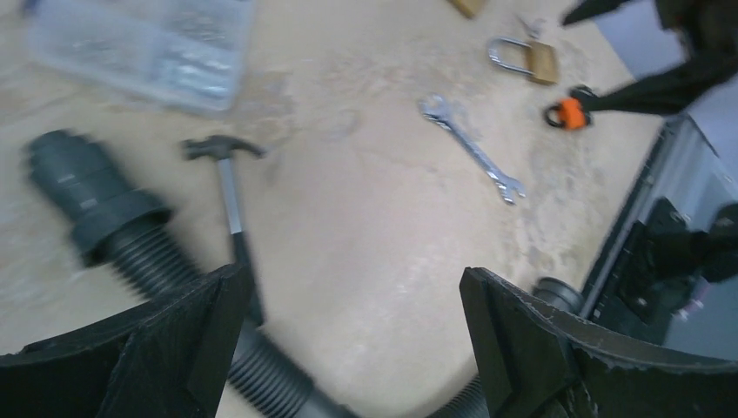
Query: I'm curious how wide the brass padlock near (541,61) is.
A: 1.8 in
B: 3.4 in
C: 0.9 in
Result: A
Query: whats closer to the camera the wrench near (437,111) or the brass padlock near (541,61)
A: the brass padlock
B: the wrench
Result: B
